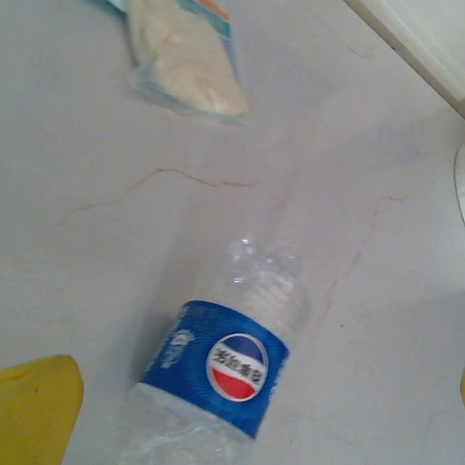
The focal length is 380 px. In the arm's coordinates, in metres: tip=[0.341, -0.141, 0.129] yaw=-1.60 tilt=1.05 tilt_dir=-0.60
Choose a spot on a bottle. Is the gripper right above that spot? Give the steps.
Bottle: at (196, 409)
Going straight down, the gripper lands at: (101, 377)
Gap right in the image ≈ 0.018 m
Gap up in the image ≈ -0.011 m
Image right, in the arm's axes = (cos(yaw), sin(yaw)) = (cos(-1.60), sin(-1.60)) = (-0.029, -1.000)
Image up, in the arm's axes = (-sin(yaw), cos(yaw)) = (1.000, -0.029)
Move = gap right × image right + gap up × image up = 0.018 × (-0.029, -1.000) + (-0.011) × (1.000, -0.029) = (-0.012, -0.018) m
Target = tip + move = (0.341, -0.141) + (-0.012, -0.018) = (0.329, -0.159) m
Distance to move = √((-0.012)² + (-0.018)²) = 0.022 m
Lined up (within 0.02 m)? 0.022 ≥ 0.02, so no
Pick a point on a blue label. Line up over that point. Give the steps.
Blue label: at (219, 360)
Going straight down, the gripper lands at: (101, 377)
Gap right in the image ≈ 0.027 m
Gap up in the image ≈ 0.006 m
Image right, in the arm's axes = (cos(yaw), sin(yaw)) = (cos(-1.60), sin(-1.60)) = (-0.029, -1.000)
Image up, in the arm's axes = (-sin(yaw), cos(yaw)) = (1.000, -0.029)
Move = gap right × image right + gap up × image up = 0.027 × (-0.029, -1.000) + 0.006 × (1.000, -0.029) = (0.005, -0.027) m
Target = tip + move = (0.341, -0.141) + (0.005, -0.027) = (0.346, -0.168) m
Distance to move = √(0.005² + (-0.027)²) = 0.027 m
Lined up before the move (within 0.02 m)? 0.027 ≥ 0.02, so no
